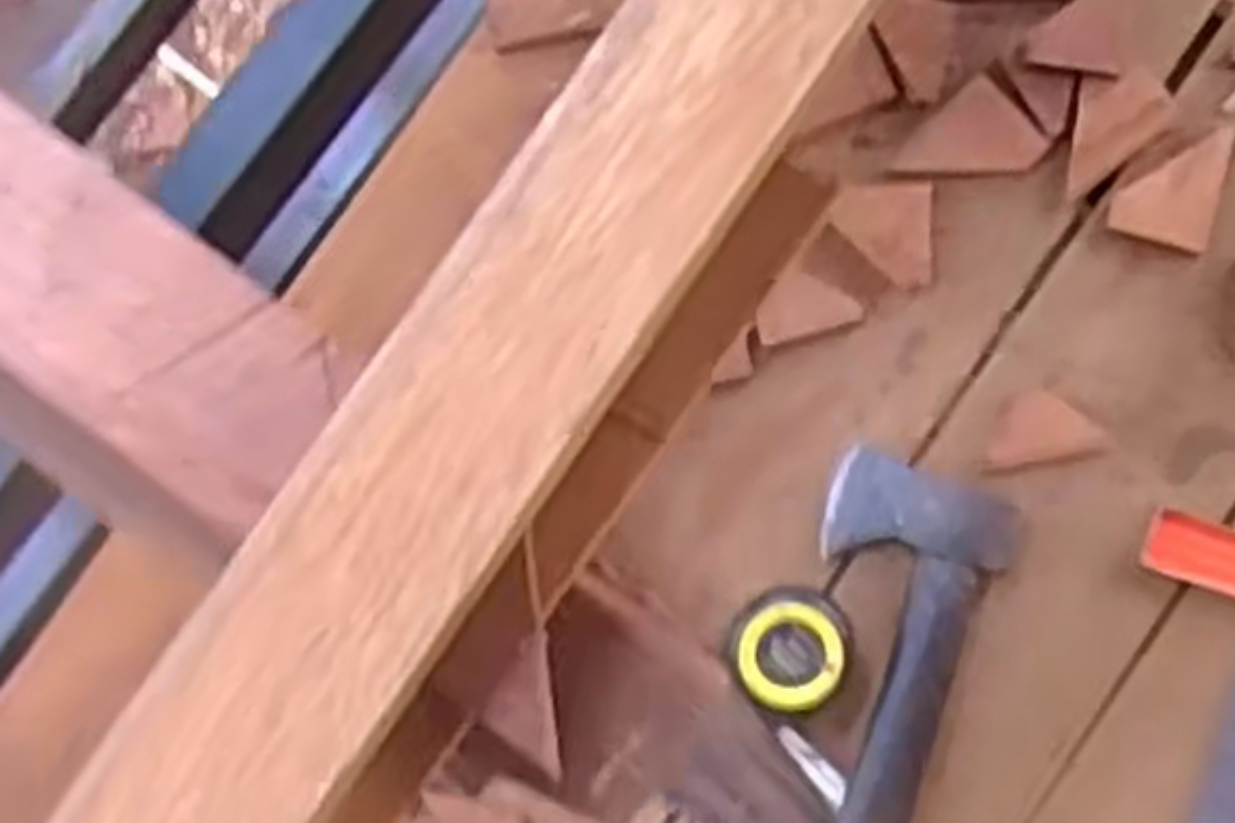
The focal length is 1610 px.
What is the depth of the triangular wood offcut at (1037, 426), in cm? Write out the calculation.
Opposite edges: (983, 456), (1106, 434)
Physical span ≈ 7.9 cm
Span in pixels = √((1106 − 983)² + (456 − 434)²) = 125 px
Distance from the camera = focal length × physical span ÷ span in pixels = 1610 × 7.9 ÷ 125 = 101.8 cm
